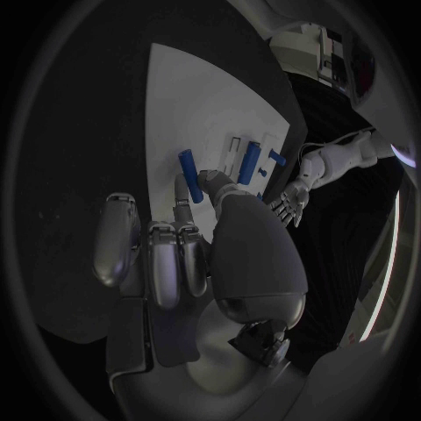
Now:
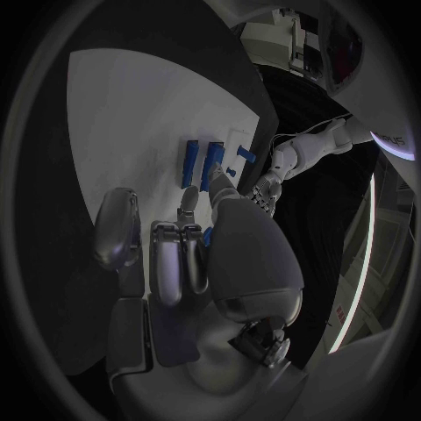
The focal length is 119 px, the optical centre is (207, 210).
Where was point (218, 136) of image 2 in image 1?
[255, 137]
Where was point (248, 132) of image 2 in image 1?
[279, 137]
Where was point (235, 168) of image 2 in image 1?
[266, 169]
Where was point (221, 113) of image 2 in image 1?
[258, 118]
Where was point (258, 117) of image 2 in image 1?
[288, 125]
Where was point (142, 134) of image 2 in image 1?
[198, 125]
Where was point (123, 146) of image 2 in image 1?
[183, 132]
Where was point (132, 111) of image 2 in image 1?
[193, 106]
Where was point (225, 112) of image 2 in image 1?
[261, 117]
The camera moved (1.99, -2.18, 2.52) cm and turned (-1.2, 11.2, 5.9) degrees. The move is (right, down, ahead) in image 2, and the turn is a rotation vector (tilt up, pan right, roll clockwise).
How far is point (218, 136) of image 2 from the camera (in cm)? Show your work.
Same point in image 1: (255, 137)
Lens distortion: too large to triangulate
Depth by eye ≈ 19.3 cm
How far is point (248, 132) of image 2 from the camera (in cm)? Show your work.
Same point in image 1: (279, 137)
Lens distortion: too large to triangulate
Depth by eye ≈ 28.2 cm
